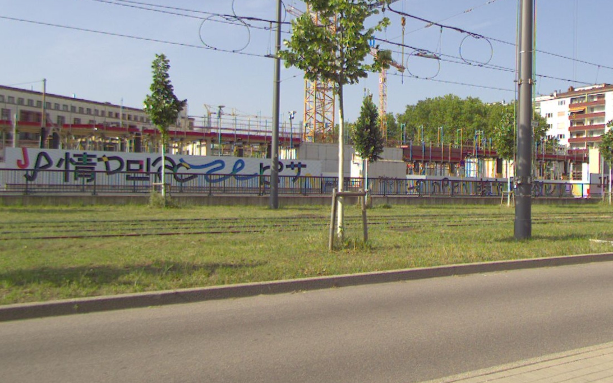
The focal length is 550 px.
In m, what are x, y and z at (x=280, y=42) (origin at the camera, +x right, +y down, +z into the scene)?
(-0.46, -2.59, 9.95)

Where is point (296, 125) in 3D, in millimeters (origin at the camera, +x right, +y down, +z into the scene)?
(-746, -5508, 48285)

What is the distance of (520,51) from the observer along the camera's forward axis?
1212cm

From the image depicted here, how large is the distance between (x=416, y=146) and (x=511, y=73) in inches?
1665

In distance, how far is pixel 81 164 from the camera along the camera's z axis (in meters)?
34.8

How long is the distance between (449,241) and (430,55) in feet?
29.4

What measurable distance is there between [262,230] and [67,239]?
178 inches

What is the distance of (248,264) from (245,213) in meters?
12.4

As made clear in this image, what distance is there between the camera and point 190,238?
12.6 m

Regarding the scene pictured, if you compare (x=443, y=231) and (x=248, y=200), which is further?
(x=248, y=200)

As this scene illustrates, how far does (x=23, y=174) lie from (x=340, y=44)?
29.0 metres

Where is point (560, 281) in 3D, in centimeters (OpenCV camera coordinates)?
(352, 121, 741)

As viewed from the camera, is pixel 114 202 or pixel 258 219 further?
pixel 114 202

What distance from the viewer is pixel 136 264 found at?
26.2 feet

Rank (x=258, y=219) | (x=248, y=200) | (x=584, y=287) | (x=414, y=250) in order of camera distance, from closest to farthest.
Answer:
1. (x=584, y=287)
2. (x=414, y=250)
3. (x=258, y=219)
4. (x=248, y=200)

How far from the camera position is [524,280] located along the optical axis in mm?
7549

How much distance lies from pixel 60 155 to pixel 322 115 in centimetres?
2417

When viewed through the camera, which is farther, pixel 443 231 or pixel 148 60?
pixel 148 60

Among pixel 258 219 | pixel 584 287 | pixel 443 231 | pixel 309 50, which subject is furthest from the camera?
pixel 258 219

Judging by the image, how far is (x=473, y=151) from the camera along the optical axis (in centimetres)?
5701

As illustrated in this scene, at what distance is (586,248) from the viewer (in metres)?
9.85

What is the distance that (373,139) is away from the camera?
91.7 feet

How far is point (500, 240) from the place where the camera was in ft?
36.9
